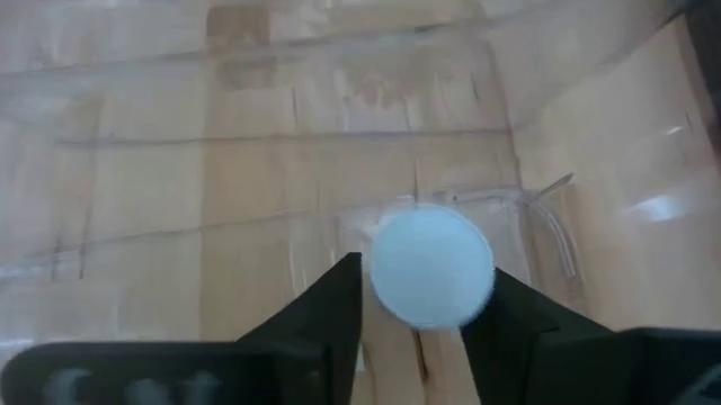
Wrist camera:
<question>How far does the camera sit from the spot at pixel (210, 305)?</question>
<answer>138 millimetres</answer>
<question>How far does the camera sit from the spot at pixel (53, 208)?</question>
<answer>146 millimetres</answer>
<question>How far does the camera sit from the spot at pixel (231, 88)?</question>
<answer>164 millimetres</answer>
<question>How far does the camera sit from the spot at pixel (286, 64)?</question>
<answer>169 millimetres</answer>
